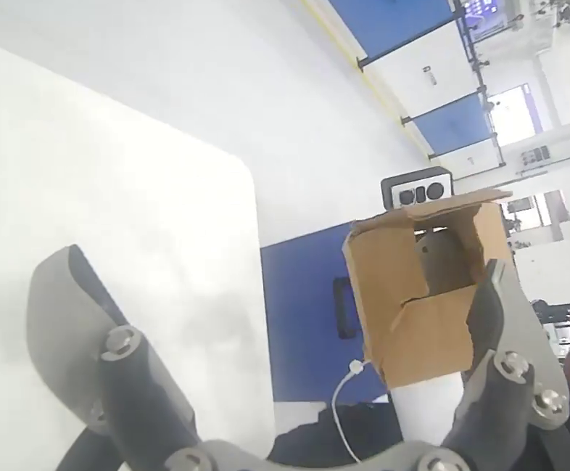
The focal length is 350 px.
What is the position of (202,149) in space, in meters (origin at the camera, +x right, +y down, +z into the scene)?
(-0.158, -0.165, 0.693)

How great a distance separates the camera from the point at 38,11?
1231mm

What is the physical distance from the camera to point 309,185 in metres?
2.439

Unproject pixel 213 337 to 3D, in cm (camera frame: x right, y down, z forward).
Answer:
(-12.1, 17.2, 59.5)

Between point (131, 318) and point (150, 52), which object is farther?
point (150, 52)

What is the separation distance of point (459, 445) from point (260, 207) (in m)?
1.895

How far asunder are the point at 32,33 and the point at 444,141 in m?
5.249

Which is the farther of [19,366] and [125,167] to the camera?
[125,167]

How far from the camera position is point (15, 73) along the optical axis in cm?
45.5

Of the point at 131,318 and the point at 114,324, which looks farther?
the point at 131,318

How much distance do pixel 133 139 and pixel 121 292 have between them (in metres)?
0.244

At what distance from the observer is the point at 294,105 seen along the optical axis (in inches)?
99.79

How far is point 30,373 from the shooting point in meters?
0.385

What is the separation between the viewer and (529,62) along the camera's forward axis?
557.2 centimetres

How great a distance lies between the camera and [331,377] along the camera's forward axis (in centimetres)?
75.5

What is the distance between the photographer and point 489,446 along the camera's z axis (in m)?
0.062

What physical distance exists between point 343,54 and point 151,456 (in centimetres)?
413.8

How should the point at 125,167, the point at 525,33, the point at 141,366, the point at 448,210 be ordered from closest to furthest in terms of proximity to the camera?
the point at 141,366, the point at 448,210, the point at 125,167, the point at 525,33

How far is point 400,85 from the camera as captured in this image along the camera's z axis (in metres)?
4.171

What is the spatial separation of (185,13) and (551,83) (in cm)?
635.8

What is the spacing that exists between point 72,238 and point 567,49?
7665mm

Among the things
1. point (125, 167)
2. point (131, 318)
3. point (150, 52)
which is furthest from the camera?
point (150, 52)

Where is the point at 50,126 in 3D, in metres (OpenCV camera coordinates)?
(-0.305, -0.141, 0.474)
